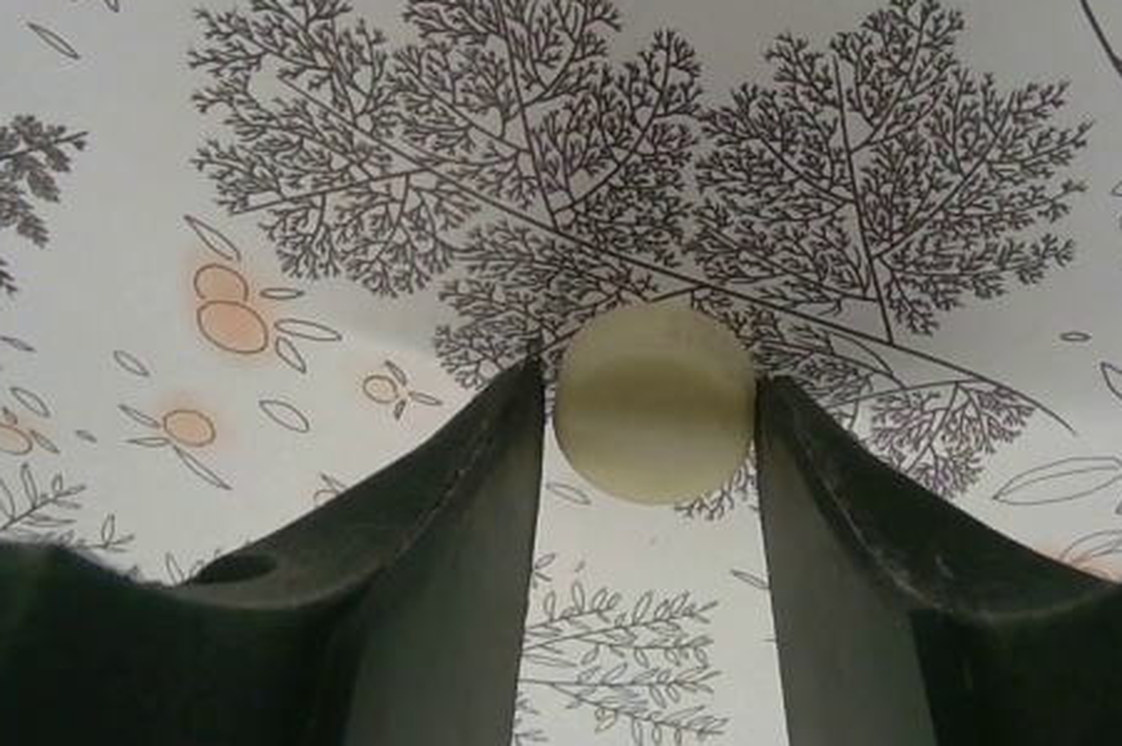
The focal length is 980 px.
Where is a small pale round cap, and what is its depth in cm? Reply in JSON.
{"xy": [655, 401], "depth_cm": 13.7}
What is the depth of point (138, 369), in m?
0.16
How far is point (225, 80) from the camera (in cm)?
13.1
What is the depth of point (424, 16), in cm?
12.4
